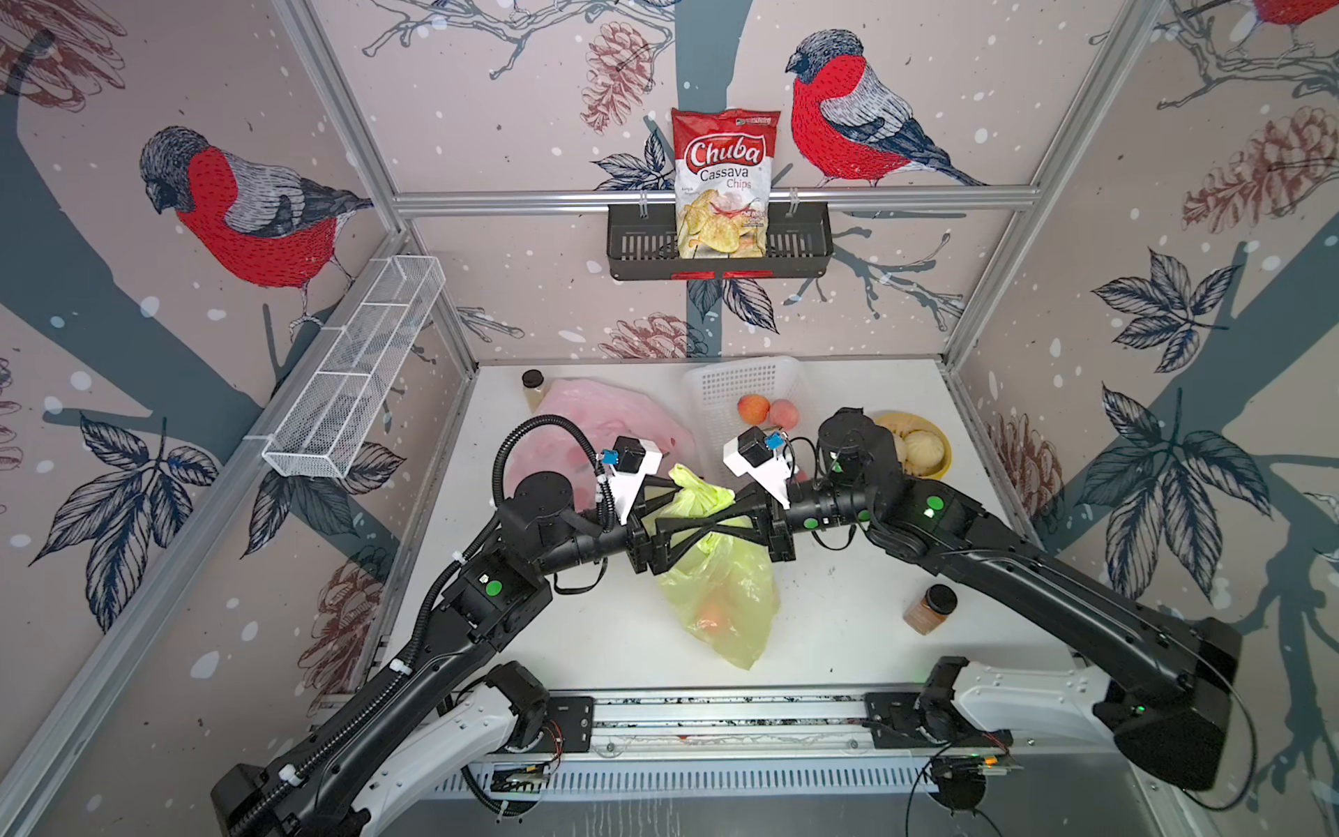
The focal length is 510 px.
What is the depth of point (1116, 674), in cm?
42.6
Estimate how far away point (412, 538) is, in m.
1.003
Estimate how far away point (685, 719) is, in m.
0.763
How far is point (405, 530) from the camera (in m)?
1.007
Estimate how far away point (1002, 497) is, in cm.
101.7
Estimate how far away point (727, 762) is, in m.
0.725
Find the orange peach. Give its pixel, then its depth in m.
(753, 409), 1.064 m
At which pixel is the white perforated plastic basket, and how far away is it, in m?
(714, 388), 1.104 m
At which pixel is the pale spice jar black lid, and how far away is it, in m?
(533, 379), 1.068 m
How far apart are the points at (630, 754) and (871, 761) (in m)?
0.344
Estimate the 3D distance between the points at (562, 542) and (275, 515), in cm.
47.4
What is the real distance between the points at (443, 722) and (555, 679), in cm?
25.4
